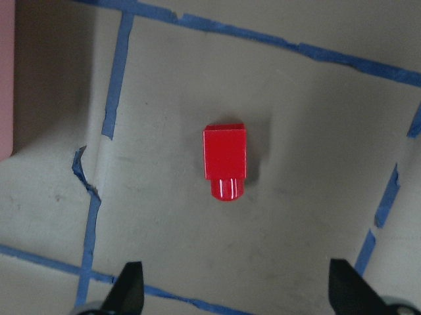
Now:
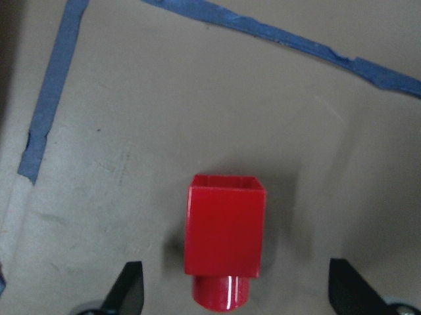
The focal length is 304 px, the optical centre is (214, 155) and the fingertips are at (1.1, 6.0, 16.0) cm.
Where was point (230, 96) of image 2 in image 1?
[224, 76]
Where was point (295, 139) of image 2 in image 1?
[266, 97]
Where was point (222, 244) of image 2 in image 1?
[224, 161]
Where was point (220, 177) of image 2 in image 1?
[222, 125]
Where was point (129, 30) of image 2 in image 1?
[158, 41]
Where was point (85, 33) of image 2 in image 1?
[132, 45]
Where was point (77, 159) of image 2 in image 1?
[135, 122]
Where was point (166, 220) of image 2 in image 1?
[192, 154]
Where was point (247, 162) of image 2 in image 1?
[237, 114]
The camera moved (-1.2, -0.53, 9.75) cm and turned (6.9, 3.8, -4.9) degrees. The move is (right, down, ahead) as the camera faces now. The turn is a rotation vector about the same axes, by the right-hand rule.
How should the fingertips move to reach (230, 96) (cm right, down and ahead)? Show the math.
In image 1: (224, 76)
Lens distortion: small
Without the rotation = (224, 76) rotated by (-6.9, -3.8, 4.9) degrees = (209, 114)
Shift in x = 209 - 230 = -21 px
Pixels from centre = 209 - 214 = -5 px
Depth = (focal length * move right - pixels from centre * move ahead) / shift = (304 * (-1.2) - (-5) * 9.75) / (-21) = (-364.8 - (-48.75)) / (-21) = -316.05 / (-21) = 15.1 cm
Right of the camera = (x - centre x) * depth / focal length = (230 - 214) * 15.1 / 304 = 0.8 cm
Down from the camera = (y - centre y) * depth / focal length = (96 - 155) * 15.1 / 304 = -2.9 cm
Offset = (right, down, depth) - fingertips = (0.8, -2.9, 15.1) - (1.1, 6.0, 16.0) = (-0.3, -8.9, -0.9) cm
Between the fingers? no
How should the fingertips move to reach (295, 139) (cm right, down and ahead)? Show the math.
In image 1: (266, 97)
Lens distortion: small
Without the rotation = (266, 97) rotated by (-6.9, -3.8, 4.9) degrees = (248, 138)
Shift in x = 248 - 295 = -47 px
Pixels from centre = 248 - 214 = 34 px
Depth = (focal length * move right - pixels from centre * move ahead) / shift = (304 * (-1.2) - 34 * 9.75) / (-47) = (-364.8 - 331.5) / (-47) = -696.3 / (-47) = 14.8 cm
Right of the camera = (x - centre x) * depth / focal length = (295 - 214) * 14.8 / 304 = 3.9 cm
Down from the camera = (y - centre y) * depth / focal length = (139 - 155) * 14.8 / 304 = -0.8 cm
Offset = (right, down, depth) - fingertips = (3.9, -0.8, 14.8) - (1.1, 6.0, 16.0) = (2.8, -6.8, -1.2) cm
Between the fingers? no
